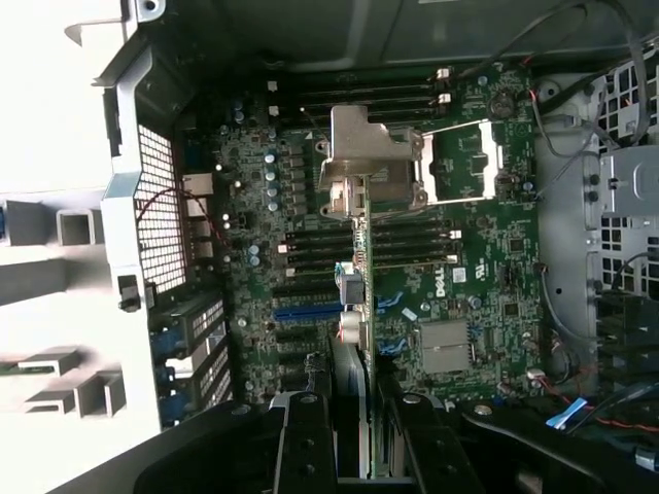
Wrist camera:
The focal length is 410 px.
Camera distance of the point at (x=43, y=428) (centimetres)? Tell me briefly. In this image, the depth of the point at (x=43, y=428) is roughly 38.8 centimetres.
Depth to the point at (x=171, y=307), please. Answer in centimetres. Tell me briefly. Along the camera's viewing axis, the point at (x=171, y=307) is 27.6 centimetres out.
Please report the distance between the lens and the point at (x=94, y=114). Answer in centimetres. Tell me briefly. The camera sees the point at (x=94, y=114) at a depth of 36.8 centimetres.
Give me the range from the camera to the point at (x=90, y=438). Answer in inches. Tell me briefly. The camera is separated from the point at (x=90, y=438) by 15.3 inches.
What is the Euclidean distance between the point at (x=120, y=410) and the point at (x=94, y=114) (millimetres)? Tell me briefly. The point at (x=120, y=410) and the point at (x=94, y=114) are 280 millimetres apart.
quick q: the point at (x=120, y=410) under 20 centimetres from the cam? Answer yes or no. no
